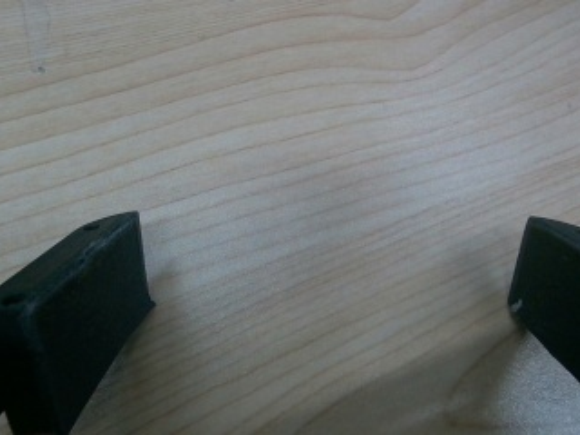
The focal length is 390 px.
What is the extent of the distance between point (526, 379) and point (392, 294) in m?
0.035

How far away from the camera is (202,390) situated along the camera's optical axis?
8.9 cm

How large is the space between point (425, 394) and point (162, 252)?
0.237 feet

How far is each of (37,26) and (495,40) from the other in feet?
0.532

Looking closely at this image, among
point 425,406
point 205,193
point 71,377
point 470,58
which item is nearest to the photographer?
point 71,377

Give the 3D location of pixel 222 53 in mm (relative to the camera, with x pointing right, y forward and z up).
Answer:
(-23, 133, 56)

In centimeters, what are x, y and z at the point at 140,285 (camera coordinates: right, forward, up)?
(-3.2, 8.4, -1.5)

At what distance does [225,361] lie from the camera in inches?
3.59

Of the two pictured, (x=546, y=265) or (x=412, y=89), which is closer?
(x=546, y=265)

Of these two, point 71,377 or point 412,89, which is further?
point 412,89

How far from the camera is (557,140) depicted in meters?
0.118

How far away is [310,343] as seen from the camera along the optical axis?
0.305ft

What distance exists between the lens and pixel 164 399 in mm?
88

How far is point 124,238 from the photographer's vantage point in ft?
0.256

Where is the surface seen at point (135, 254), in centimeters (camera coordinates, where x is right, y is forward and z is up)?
(-3.2, 8.1, -0.8)

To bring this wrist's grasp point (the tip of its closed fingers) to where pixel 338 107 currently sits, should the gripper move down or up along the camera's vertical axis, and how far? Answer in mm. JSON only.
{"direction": "up", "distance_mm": 42}

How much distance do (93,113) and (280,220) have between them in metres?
0.069

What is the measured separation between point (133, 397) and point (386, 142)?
9.5 centimetres

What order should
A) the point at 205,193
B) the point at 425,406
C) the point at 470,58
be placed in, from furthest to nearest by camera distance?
the point at 470,58, the point at 205,193, the point at 425,406

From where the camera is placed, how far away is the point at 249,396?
88mm

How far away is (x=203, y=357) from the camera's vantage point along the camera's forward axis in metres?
0.092

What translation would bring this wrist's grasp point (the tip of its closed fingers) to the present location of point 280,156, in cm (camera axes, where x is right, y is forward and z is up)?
(-1.3, 0.2, 2.5)

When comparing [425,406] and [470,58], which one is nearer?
[425,406]

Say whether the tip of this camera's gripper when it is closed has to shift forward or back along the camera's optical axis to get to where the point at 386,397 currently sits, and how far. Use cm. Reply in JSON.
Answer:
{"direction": "back", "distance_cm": 2.6}

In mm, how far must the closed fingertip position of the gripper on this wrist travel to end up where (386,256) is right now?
19

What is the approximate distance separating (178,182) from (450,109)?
86 mm

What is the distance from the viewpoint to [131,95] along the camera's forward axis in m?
0.126
